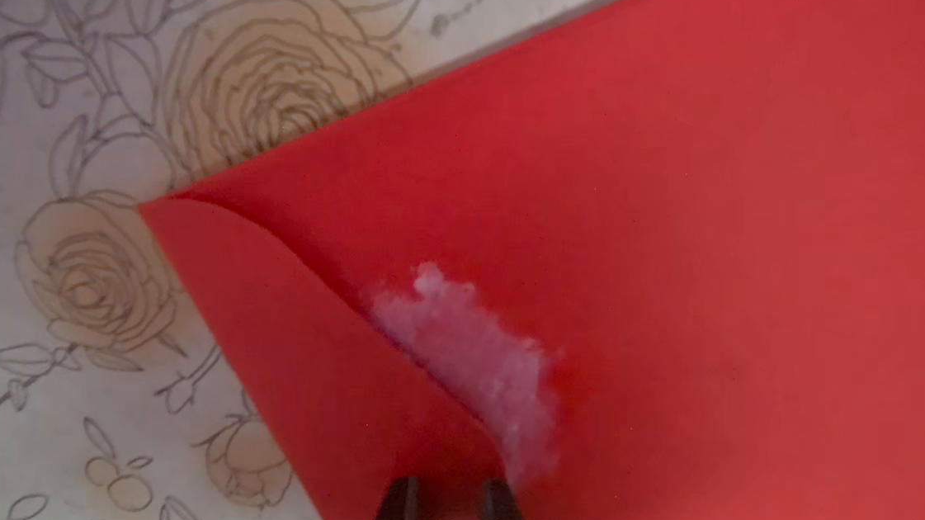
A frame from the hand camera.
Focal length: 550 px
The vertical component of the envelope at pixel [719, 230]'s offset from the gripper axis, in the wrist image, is 48 millimetres up.
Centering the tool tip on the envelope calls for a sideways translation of 35 millimetres to the right.
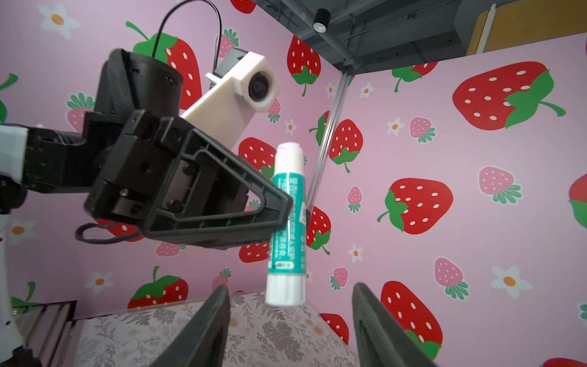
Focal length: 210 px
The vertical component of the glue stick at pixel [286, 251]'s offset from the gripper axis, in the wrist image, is 15 millimetres up.
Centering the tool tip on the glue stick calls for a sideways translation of 2 millimetres to the left.
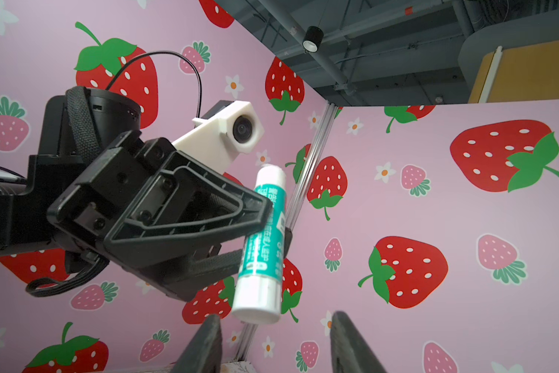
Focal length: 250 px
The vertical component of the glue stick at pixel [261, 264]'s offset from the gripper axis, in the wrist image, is 12 millimetres up.
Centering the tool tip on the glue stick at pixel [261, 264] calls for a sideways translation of 6 millimetres to the left.
